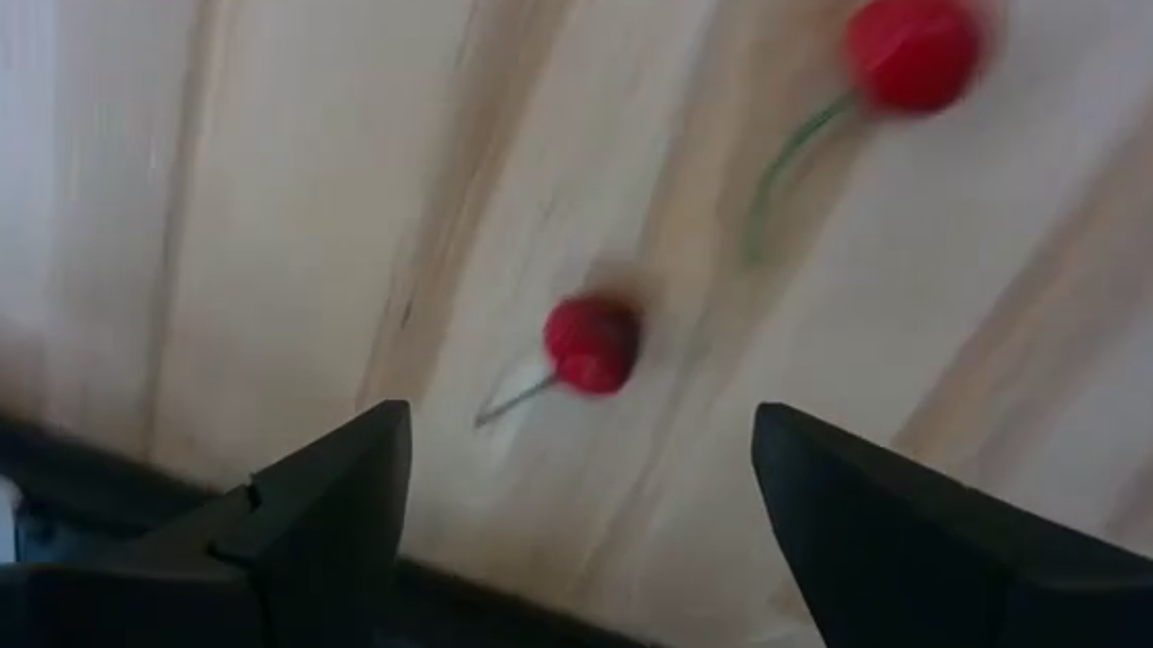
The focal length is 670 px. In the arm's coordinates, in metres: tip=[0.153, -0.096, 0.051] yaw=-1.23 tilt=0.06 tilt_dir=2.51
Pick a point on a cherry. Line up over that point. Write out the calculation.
Cherry: at (589, 341)
Where the gripper would land: (580, 329)
Gap right in the picture: about 0.002 m
Gap up in the picture: about -0.002 m
Picture right, in the arm's axes = (cos(yaw), sin(yaw)) = (cos(-1.23), sin(-1.23)) = (0.334, -0.942)
Picture up, in the arm's axes = (-sin(yaw), cos(yaw)) = (0.942, 0.334)
Move = gap right * picture right + gap up * picture up = 0.002 * (0.334, -0.942) + (-0.002) * (0.942, 0.334) = (-0.001, -0.003) m
Target = tip + move = (0.153, -0.096) + (-0.001, -0.003) = (0.152, -0.099) m
Length of the move = sqrt((-0.001)^2 + (-0.003)^2) = 0.003 m
Lined up before the move (within 0.02 m)? 0.003 < 0.02, so yes
